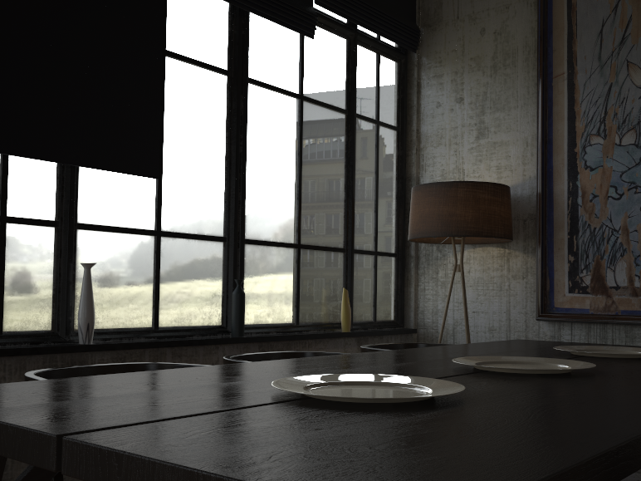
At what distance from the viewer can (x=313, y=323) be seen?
5.18 meters

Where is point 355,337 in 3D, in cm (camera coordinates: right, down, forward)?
(26, 71, 538)

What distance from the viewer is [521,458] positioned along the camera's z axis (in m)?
1.21

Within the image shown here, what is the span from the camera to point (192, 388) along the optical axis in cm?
205

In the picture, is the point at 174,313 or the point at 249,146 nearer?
the point at 174,313

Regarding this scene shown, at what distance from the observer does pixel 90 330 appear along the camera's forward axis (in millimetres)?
3670

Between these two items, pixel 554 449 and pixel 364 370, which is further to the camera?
pixel 364 370

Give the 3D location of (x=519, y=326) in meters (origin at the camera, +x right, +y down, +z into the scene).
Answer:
(1.48, 0.64, 5.44)

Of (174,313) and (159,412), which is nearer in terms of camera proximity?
(159,412)

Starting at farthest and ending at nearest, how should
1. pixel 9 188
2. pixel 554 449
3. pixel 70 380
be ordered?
pixel 9 188 → pixel 70 380 → pixel 554 449

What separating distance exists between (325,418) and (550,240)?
4047 millimetres

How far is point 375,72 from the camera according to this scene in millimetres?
5856

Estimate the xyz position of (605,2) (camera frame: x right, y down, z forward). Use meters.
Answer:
(1.98, -1.65, 5.14)

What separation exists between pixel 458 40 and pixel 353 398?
4743 millimetres

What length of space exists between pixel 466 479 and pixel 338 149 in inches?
177

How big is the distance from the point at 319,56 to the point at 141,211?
1953 millimetres

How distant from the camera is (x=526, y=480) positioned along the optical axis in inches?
42.1

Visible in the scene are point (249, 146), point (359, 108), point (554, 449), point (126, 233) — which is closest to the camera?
point (554, 449)

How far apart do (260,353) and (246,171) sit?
1597mm

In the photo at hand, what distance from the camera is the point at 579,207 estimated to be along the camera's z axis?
5146mm

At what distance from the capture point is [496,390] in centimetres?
211

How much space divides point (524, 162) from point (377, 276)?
141 centimetres

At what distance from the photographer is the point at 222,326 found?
452cm
